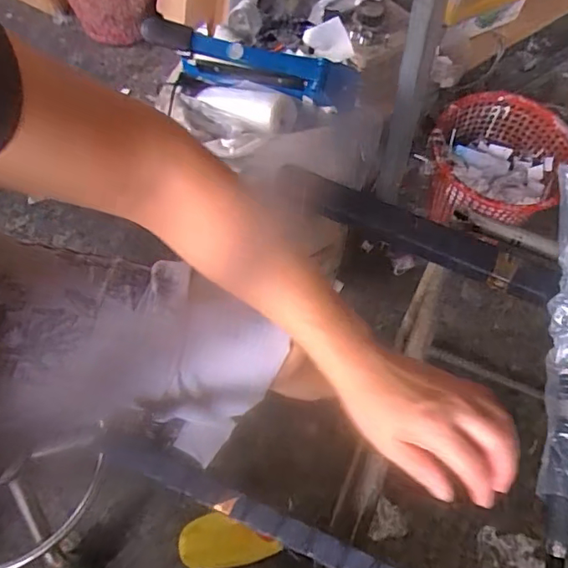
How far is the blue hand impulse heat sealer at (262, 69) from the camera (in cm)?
81.5
